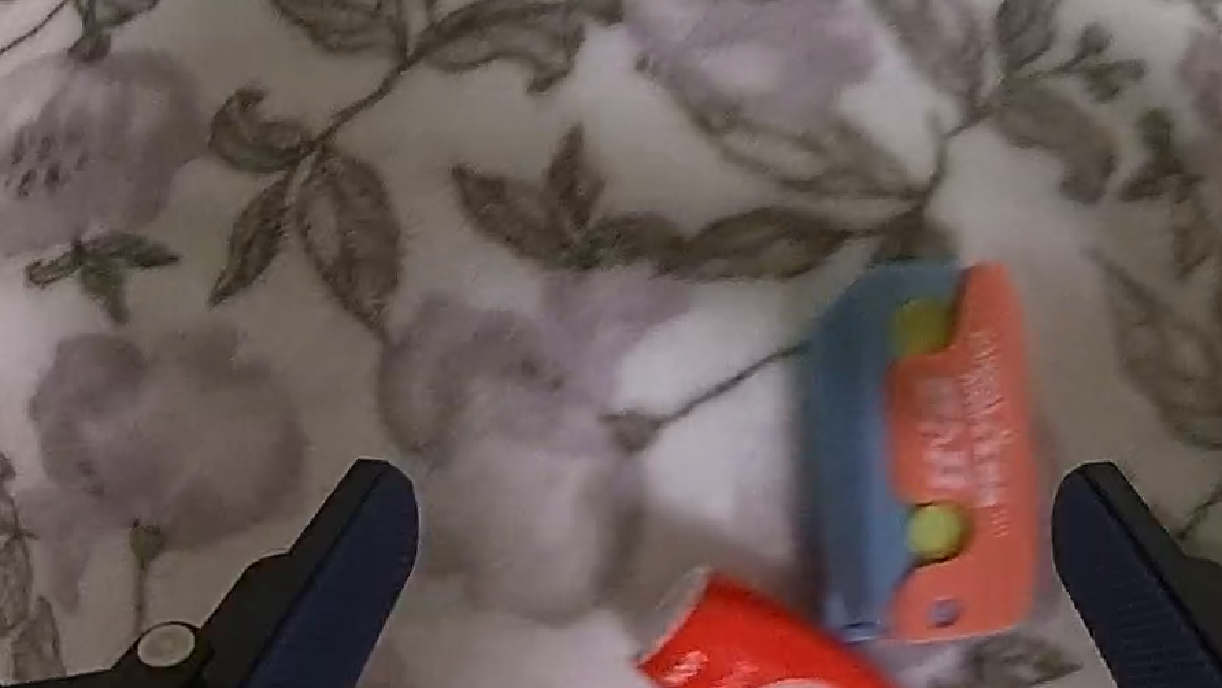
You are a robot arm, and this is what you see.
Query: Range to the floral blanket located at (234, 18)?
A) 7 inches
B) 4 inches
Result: A) 7 inches
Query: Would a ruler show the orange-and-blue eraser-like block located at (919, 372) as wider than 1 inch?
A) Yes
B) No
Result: A) Yes
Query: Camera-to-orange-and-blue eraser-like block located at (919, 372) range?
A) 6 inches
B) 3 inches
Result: A) 6 inches
